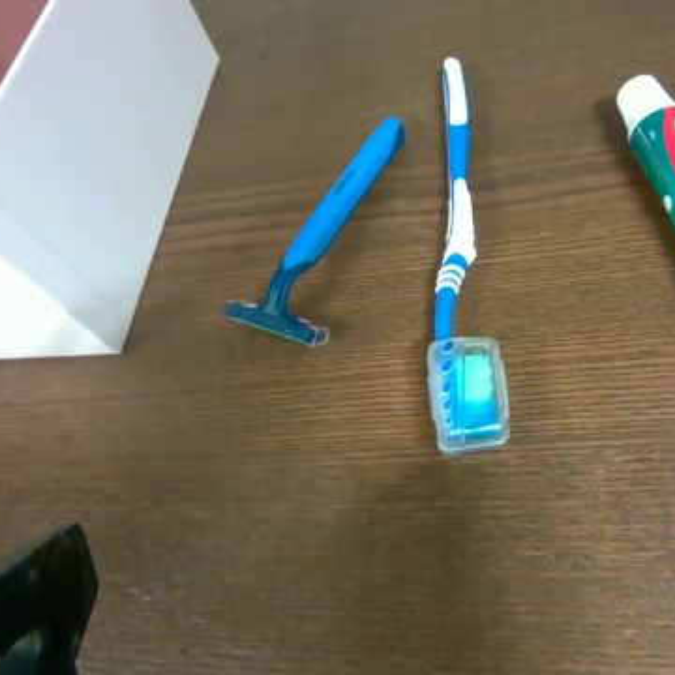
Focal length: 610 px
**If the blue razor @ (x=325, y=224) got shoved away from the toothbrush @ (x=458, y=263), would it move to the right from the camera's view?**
no

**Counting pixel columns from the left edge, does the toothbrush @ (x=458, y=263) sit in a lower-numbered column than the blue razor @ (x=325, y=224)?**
no

